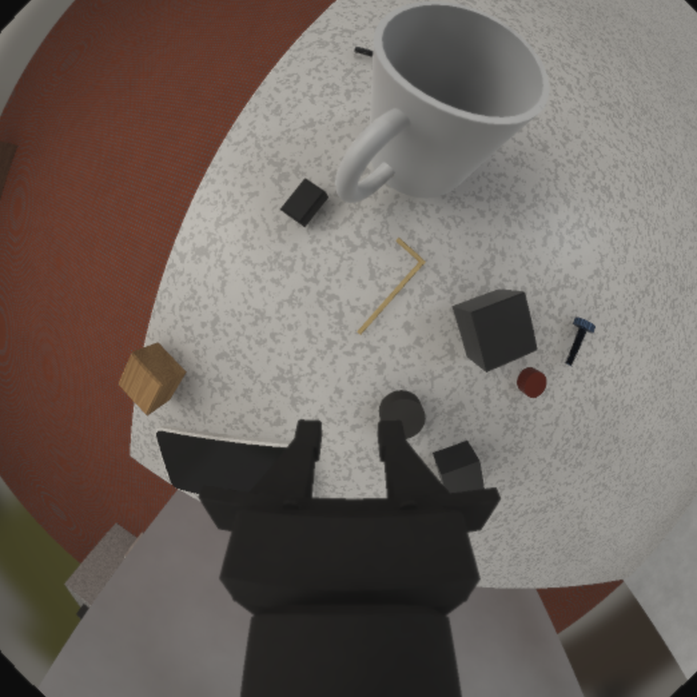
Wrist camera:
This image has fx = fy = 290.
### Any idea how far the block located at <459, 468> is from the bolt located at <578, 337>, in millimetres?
134 mm

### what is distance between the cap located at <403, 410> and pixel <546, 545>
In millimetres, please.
292 mm

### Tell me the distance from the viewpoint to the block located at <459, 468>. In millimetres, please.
184 mm

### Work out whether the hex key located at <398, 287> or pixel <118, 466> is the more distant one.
pixel <118, 466>

